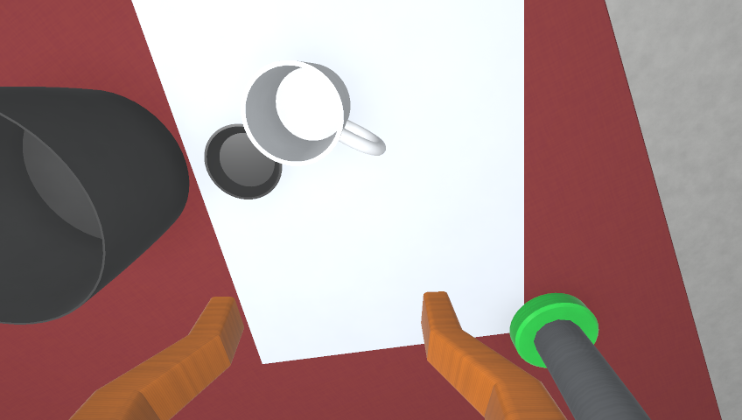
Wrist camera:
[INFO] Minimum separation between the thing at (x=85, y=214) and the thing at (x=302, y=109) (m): 0.091 metres
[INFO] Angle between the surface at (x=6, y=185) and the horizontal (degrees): 86 deg
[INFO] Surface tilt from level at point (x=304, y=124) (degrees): 0 deg
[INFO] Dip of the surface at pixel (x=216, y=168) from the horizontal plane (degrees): 53 deg
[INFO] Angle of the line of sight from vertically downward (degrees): 22 deg
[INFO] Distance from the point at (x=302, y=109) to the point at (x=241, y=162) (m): 0.077 metres
